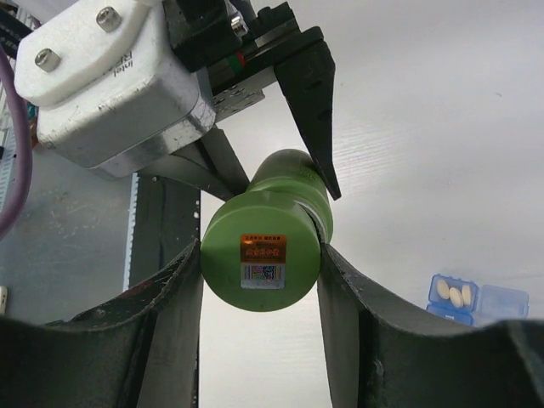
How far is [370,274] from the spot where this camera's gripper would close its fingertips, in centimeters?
24.2

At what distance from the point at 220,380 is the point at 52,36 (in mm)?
396

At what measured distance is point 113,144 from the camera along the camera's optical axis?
0.086m

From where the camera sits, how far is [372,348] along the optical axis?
0.247 feet

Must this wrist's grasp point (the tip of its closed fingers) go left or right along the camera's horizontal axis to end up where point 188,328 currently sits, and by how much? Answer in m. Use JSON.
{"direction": "left", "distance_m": 0.024}

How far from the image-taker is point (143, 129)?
0.084 meters

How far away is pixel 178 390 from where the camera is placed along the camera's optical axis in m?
0.100

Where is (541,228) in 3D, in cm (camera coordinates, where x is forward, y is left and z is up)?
(30.9, -25.4, -2.0)

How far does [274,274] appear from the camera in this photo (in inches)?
5.32

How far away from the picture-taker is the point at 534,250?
1.006 feet

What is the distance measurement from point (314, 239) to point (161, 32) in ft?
0.281

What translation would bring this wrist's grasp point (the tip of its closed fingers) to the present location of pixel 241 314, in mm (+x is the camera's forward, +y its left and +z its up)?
(255, 33, -111)

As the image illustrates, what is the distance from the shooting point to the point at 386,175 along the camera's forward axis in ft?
1.250

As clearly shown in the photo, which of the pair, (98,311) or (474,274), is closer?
(98,311)

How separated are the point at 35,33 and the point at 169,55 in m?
0.046

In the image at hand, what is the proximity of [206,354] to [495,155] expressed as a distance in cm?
39.8

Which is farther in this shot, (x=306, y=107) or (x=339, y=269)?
(x=306, y=107)

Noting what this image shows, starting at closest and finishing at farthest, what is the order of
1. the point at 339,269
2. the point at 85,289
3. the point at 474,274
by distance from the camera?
the point at 339,269 → the point at 474,274 → the point at 85,289

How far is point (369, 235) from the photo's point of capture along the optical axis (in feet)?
1.215

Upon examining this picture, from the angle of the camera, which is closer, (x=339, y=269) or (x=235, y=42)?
(x=235, y=42)

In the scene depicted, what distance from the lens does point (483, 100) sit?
1.185ft

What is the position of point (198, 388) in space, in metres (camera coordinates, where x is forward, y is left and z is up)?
(0.400, 0.089, -0.219)

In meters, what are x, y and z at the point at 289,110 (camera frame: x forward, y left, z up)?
(0.459, -0.024, 0.132)

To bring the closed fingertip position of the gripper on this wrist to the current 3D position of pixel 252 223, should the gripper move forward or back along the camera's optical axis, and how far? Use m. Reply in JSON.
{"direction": "back", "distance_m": 0.022}

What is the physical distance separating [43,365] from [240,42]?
0.076 metres

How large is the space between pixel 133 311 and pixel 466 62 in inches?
17.33

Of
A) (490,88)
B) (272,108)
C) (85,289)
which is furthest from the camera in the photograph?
(85,289)
